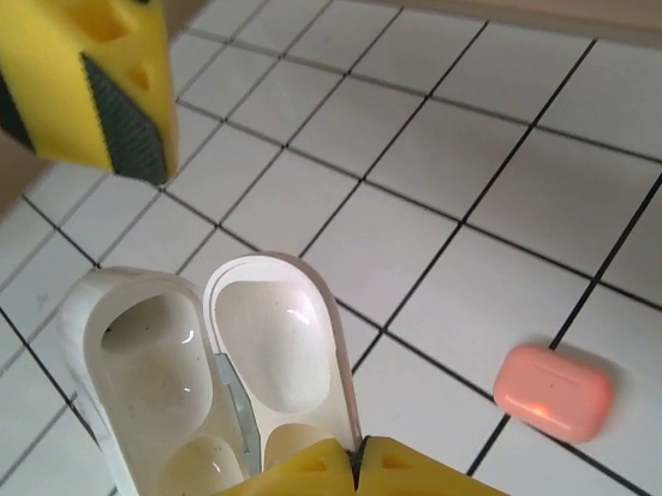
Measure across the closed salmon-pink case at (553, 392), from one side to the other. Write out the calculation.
True size ≈ 4.4 cm
Edge pixels: (536, 428), (571, 358)
Size in pixels = √((571 - 536)² + (428 - 358)²) = 78 px
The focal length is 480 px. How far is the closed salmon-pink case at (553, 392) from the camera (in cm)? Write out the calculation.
Depth = focal length · true size / size in pixels = 480 · 4.4 / 78 = 27.1 cm
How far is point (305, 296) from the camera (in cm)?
7.2
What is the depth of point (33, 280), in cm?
49.9
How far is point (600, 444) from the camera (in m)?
0.26
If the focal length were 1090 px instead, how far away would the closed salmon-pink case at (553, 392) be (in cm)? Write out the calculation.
Depth = focal length · true size / size in pixels = 1090 · 4.4 / 78 = 61.5 cm
